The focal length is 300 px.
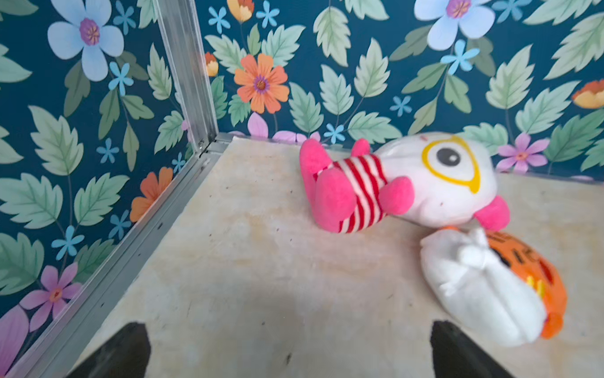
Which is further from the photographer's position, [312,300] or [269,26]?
[269,26]

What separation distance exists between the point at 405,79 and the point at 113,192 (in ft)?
1.282

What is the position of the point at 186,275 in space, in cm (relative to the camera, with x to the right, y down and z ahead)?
(-11.4, 7.8, 29.5)

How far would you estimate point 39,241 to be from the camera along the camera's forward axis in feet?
0.960

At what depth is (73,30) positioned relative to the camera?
27.9 centimetres

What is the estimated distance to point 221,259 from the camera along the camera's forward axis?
0.305 m

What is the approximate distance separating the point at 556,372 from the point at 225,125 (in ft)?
1.555

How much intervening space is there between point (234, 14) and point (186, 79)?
112 mm

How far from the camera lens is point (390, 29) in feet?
1.140

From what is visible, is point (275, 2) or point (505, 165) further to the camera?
point (505, 165)

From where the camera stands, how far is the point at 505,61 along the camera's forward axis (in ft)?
1.124

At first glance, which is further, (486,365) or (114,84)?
(114,84)

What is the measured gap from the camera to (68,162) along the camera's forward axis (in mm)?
303

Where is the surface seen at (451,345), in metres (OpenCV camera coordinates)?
(0.042, 0.041, 0.088)

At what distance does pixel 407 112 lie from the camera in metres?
0.404

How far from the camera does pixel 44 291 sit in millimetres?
304

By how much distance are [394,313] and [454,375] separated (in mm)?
187

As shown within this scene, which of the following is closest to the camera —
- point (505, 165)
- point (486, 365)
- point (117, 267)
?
point (486, 365)

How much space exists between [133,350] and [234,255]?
22.0cm

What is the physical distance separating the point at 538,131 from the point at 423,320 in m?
0.293

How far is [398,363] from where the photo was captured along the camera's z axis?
23.7cm

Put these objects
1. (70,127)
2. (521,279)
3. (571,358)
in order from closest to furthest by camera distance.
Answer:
(521,279)
(571,358)
(70,127)

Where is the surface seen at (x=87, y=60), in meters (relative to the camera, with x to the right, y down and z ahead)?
(-0.226, -0.127, 0.300)
